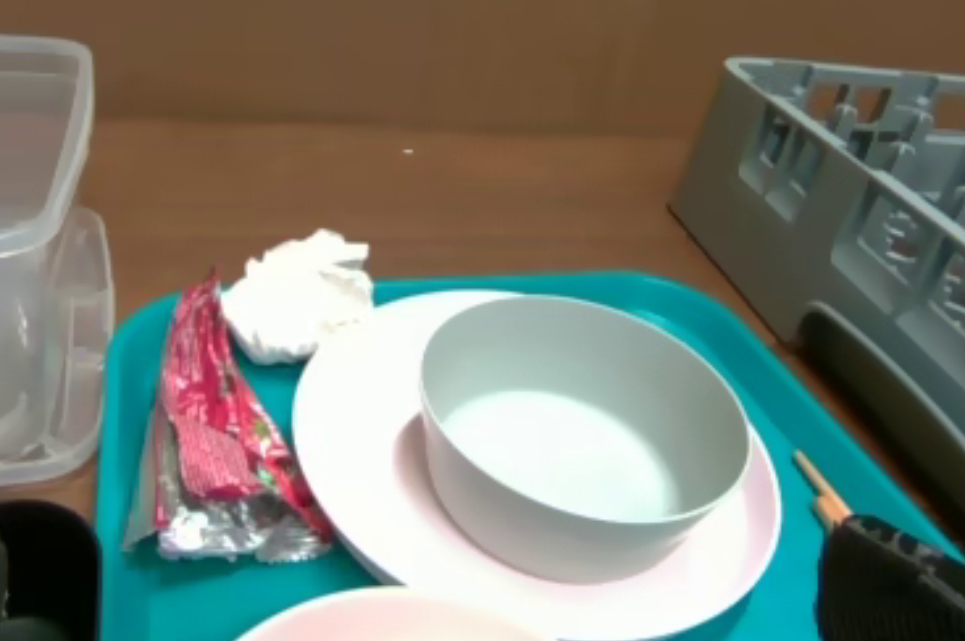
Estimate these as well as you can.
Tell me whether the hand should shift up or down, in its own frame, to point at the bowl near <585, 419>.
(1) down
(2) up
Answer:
(1) down
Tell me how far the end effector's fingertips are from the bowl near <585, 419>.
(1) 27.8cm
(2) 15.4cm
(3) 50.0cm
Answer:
(1) 27.8cm
